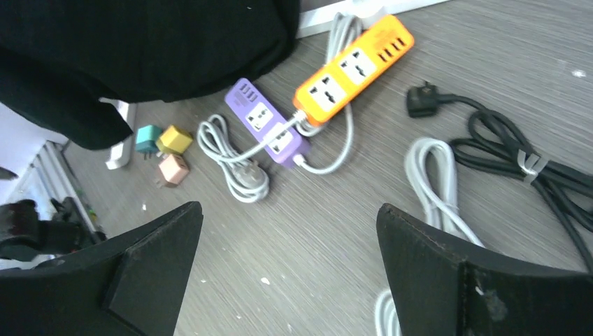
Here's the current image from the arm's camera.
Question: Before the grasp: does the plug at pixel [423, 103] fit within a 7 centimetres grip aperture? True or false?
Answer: True.

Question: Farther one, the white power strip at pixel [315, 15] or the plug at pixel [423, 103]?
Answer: white power strip

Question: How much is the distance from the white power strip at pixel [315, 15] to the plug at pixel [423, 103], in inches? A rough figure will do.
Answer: 8

